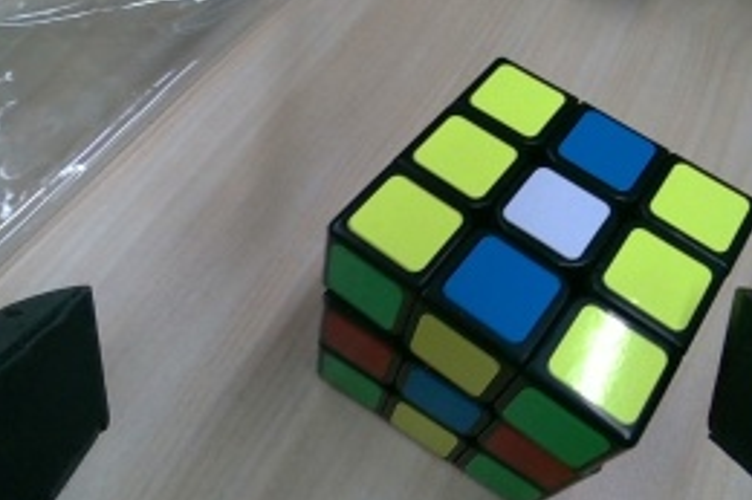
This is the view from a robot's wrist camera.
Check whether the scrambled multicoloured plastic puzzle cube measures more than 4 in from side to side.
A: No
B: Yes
A: No
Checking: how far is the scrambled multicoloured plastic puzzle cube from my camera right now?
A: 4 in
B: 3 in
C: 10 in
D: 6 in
A: 4 in
